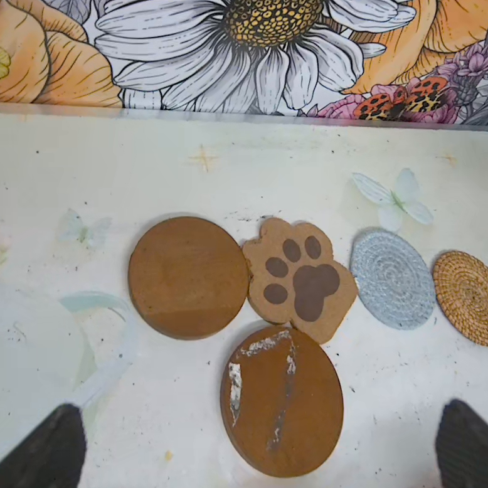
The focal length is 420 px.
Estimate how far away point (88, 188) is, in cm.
40.9
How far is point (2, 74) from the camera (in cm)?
42.1
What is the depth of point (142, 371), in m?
0.341
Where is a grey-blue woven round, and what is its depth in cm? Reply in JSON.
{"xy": [389, 269], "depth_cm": 47.5}
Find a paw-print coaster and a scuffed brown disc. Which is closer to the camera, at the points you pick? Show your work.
Paw-print coaster: at (301, 287), depth ≈ 42.6 cm
Scuffed brown disc: at (280, 386), depth ≈ 36.1 cm
Depths: 36.1 < 42.6
Closer to the camera: scuffed brown disc
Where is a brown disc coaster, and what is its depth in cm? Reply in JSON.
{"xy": [473, 295], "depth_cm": 50.1}
